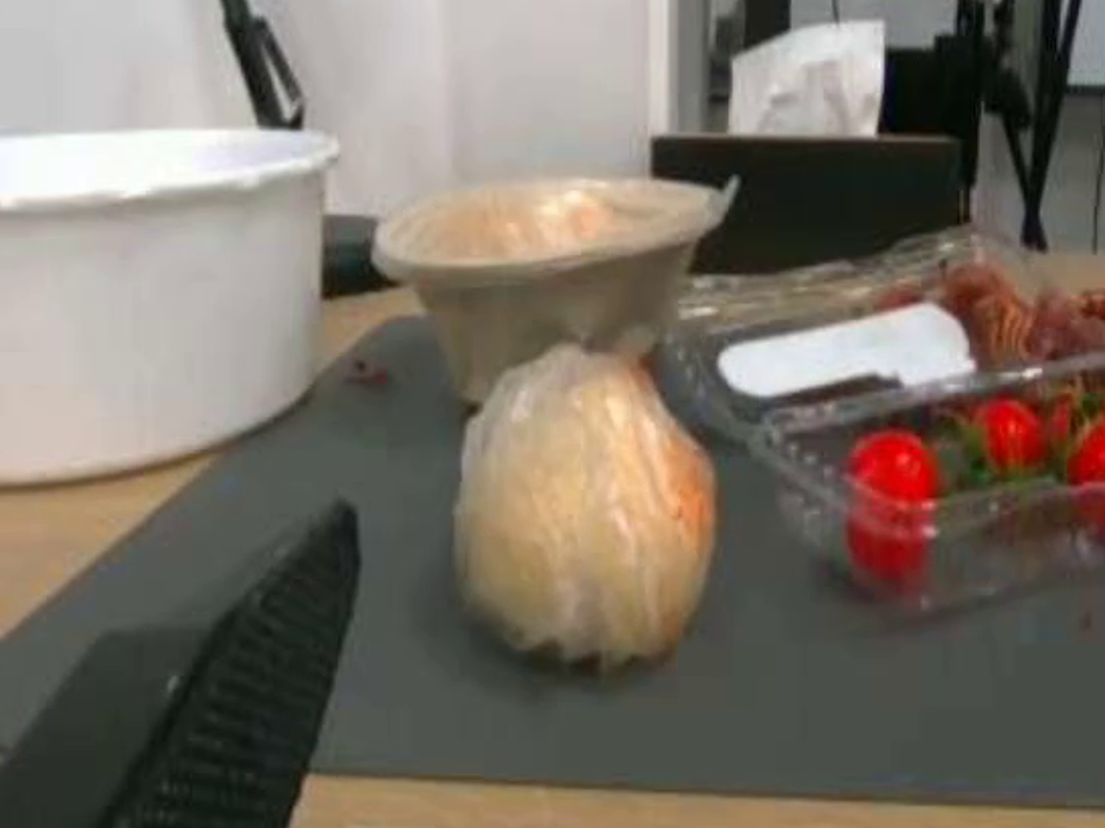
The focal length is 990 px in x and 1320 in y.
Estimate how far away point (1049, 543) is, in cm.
31.7
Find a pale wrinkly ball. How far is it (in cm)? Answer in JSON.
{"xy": [587, 509], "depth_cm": 26.6}
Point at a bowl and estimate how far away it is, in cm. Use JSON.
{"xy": [67, 306], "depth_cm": 36.9}
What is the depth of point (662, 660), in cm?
28.5
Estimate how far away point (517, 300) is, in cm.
41.5
